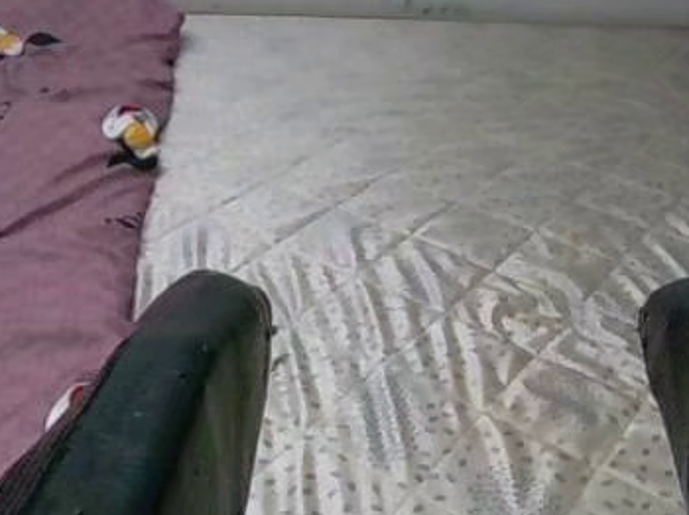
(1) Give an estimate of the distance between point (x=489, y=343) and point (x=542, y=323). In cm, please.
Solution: 6.0 cm.
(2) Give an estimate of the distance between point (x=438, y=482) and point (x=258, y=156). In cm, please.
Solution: 50.4 cm.
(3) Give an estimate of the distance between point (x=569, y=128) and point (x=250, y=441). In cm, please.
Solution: 103.9 cm.
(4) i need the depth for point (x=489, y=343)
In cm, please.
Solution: 68.5 cm.
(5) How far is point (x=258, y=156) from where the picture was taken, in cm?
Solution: 94.6 cm.
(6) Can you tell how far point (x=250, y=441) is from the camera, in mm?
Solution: 99 mm.
